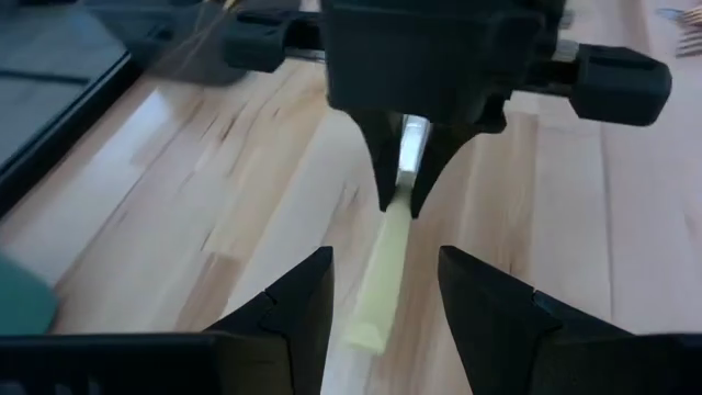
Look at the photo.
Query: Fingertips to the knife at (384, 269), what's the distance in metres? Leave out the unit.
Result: 0.06
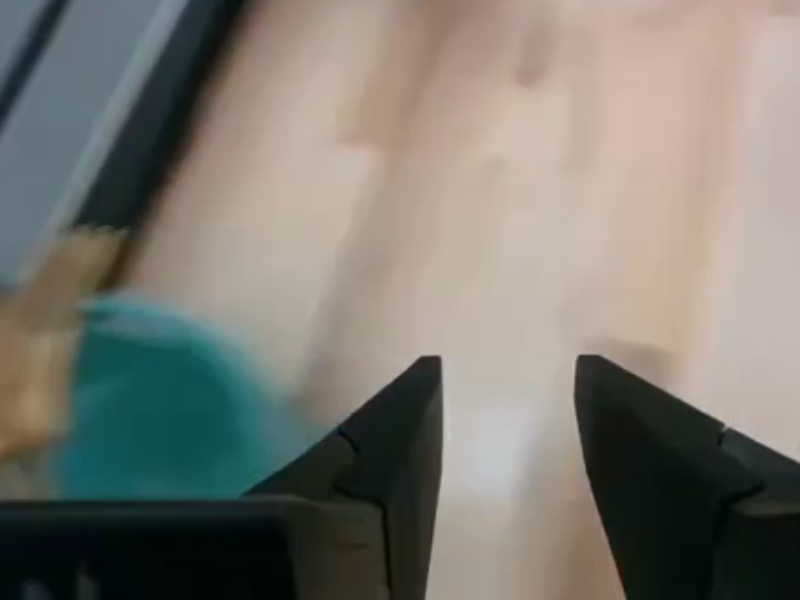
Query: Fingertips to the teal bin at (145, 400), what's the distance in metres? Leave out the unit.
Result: 0.17
